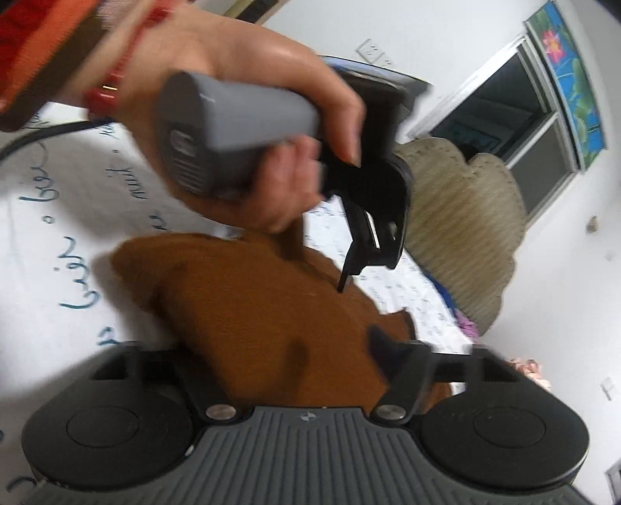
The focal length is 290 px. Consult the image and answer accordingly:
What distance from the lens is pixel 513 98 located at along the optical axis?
1186 mm

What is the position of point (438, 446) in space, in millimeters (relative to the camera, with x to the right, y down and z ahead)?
(26, 37, 44)

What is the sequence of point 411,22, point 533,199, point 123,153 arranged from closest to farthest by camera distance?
point 123,153, point 411,22, point 533,199

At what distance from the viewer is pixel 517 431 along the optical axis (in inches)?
1.61

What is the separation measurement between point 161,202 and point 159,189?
0.042 ft

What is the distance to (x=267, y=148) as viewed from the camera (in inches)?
4.38

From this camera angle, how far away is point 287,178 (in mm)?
124

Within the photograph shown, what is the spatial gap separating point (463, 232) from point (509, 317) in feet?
3.943

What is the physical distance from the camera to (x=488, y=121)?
49.78 inches

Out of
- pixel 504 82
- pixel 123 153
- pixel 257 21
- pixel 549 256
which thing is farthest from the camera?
pixel 549 256

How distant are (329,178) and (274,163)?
0.280 feet

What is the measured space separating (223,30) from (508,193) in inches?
70.88

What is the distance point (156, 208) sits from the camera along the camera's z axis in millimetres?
166

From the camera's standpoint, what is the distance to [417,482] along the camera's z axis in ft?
0.118

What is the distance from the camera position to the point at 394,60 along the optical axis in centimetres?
101.1

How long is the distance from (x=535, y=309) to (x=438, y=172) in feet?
5.370

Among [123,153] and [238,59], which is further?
[123,153]

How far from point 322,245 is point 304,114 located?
0.244 m

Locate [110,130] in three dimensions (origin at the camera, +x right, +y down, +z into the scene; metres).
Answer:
(-0.152, -0.100, 0.169)

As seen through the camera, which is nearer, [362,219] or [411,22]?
[362,219]

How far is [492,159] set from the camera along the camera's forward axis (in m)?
1.250

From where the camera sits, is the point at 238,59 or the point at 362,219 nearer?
the point at 238,59

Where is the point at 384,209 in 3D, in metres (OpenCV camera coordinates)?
(0.055, -0.035, 0.198)
